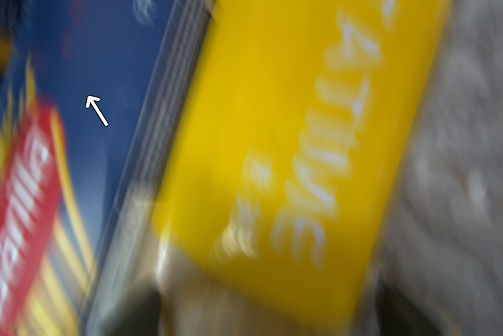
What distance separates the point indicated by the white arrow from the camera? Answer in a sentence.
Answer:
In this image, the depth of the point indicated by the white arrow is roughly 0.090 metres.
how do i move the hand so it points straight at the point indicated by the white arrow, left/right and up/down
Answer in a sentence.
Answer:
To aim the arm at the point indicated by the white arrow, jog it 0.058 metres to the left and 0.060 metres up.
